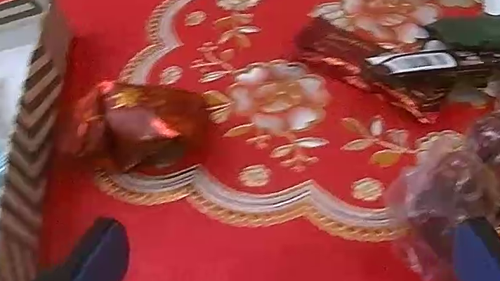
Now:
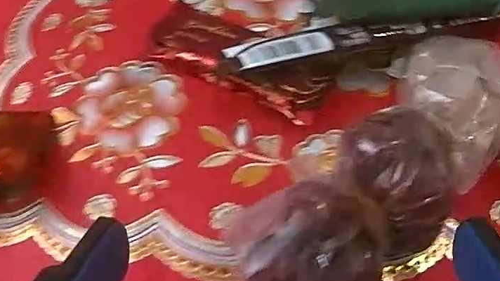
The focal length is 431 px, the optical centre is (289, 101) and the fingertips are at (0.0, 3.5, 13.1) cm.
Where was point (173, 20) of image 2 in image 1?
[314, 31]
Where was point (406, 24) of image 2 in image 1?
out of view
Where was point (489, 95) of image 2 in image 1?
out of view
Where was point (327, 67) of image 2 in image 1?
[444, 81]
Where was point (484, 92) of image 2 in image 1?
out of view
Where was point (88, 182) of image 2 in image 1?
[243, 154]
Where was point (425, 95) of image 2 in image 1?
out of view
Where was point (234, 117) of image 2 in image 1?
[370, 113]
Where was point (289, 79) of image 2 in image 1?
[420, 86]
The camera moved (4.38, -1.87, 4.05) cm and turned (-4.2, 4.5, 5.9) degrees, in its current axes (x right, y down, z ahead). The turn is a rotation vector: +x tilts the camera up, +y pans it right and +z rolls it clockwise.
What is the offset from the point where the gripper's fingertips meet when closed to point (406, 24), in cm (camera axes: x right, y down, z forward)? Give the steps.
In image 1: out of view, so can't triangulate
Depth by eye ~ 16.5 cm
Right of the camera ~ 4.7 cm
Down from the camera ~ -3.0 cm
From the fingertips = (right, down, depth) - fingertips = (4.7, -3.0, 16.5) - (0.0, 3.5, 13.1) = (4.7, -6.5, 3.4) cm
Would closing now pinch that exact spot? no
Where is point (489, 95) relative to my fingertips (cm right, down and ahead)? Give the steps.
In image 1: out of view, so can't triangulate
Depth by eye ~ 13.8 cm
Right of the camera ~ 6.9 cm
Down from the camera ~ -0.2 cm
From the fingertips = (right, down, depth) - fingertips = (6.9, -0.2, 13.8) - (0.0, 3.5, 13.1) = (6.9, -3.7, 0.7) cm
Would closing now pinch that exact spot? no
